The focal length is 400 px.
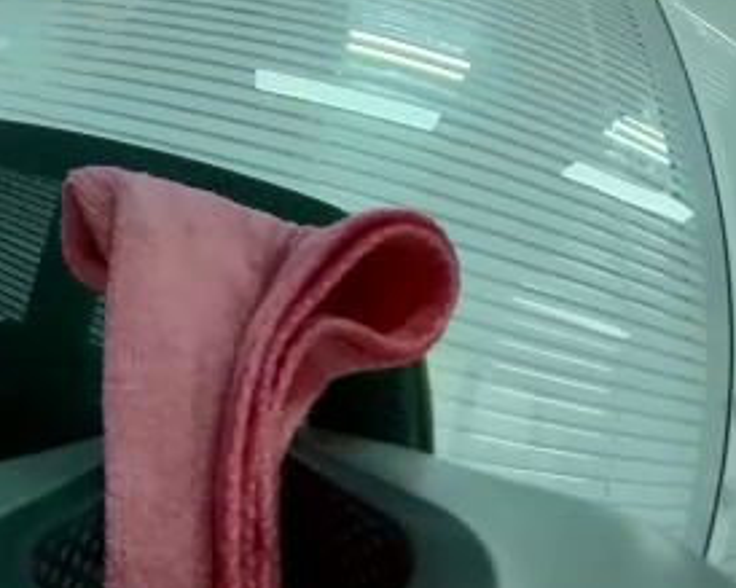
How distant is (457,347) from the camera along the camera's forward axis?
377 mm

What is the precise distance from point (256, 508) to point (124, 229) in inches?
2.50

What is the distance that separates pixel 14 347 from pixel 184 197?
0.488 ft

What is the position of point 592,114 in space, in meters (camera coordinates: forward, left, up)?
(0.486, -0.296, 0.212)

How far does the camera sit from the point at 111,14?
0.36m

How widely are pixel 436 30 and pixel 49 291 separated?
51.6 centimetres

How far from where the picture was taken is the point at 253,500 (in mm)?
74

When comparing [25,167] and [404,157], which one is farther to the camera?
[404,157]

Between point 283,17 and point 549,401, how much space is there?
1.657 ft

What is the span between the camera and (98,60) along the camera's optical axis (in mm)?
345

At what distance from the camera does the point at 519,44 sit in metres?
0.49

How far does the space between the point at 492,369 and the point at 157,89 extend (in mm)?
438

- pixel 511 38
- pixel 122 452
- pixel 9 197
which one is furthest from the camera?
pixel 511 38

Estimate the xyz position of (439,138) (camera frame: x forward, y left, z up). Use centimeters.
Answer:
(42.2, -8.1, 16.1)

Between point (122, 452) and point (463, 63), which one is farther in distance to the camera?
point (463, 63)

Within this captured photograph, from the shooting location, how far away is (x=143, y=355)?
0.07 metres

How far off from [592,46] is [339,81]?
1.315ft

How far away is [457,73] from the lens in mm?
451

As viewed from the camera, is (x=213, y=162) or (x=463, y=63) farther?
(x=463, y=63)

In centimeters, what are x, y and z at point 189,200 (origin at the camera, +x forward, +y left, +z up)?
(8.5, 4.1, 2.1)

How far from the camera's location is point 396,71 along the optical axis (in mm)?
432

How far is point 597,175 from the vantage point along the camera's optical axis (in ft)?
1.51

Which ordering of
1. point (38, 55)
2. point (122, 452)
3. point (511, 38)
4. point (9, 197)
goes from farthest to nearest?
point (511, 38) > point (38, 55) > point (9, 197) > point (122, 452)
